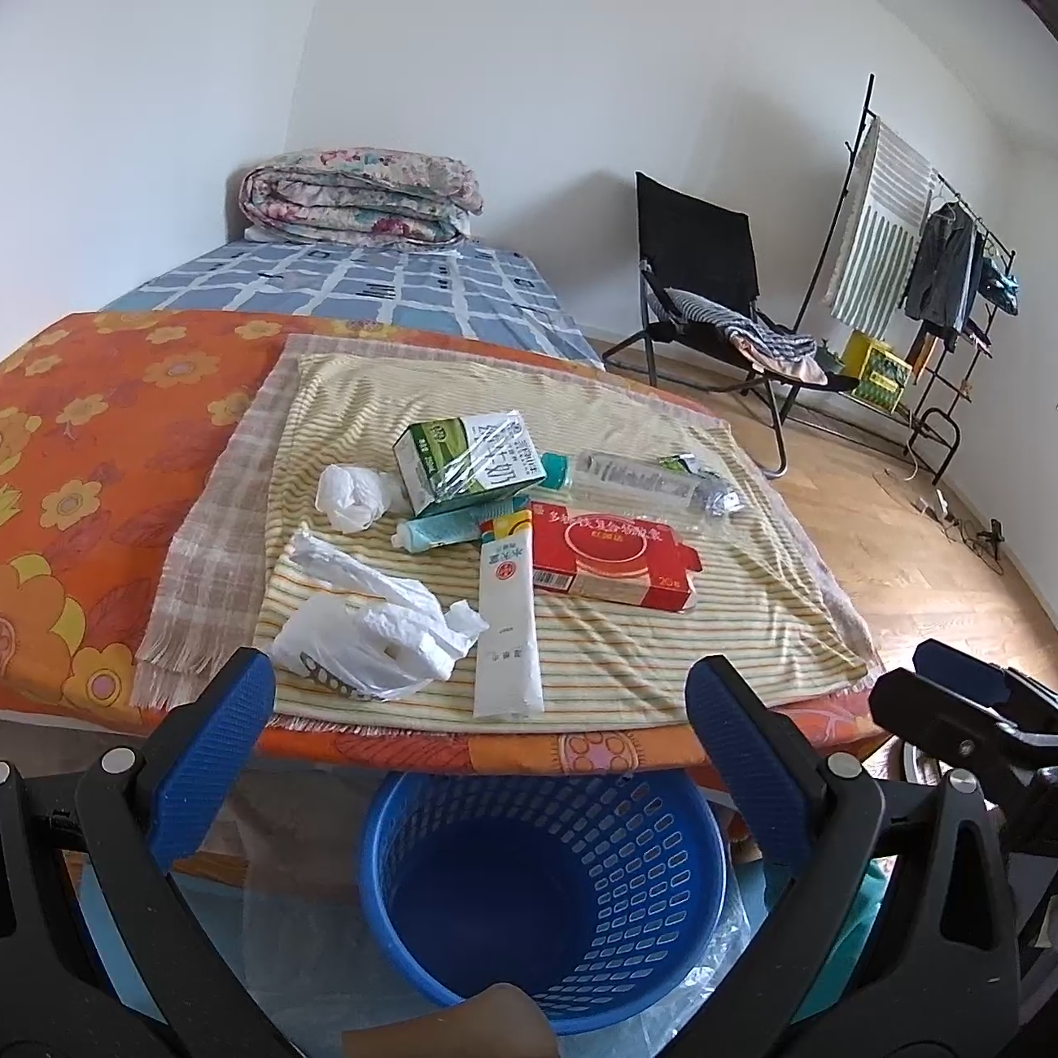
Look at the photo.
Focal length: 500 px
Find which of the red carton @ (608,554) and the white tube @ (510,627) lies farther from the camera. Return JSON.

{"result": "red carton"}

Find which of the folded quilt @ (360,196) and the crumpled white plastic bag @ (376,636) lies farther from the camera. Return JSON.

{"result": "folded quilt"}

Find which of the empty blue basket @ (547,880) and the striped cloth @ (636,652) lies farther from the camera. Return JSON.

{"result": "empty blue basket"}

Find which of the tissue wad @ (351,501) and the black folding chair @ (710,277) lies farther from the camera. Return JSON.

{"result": "black folding chair"}

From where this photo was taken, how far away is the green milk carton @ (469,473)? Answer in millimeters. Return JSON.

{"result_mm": 376}

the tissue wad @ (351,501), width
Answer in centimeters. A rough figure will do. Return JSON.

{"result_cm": 5}

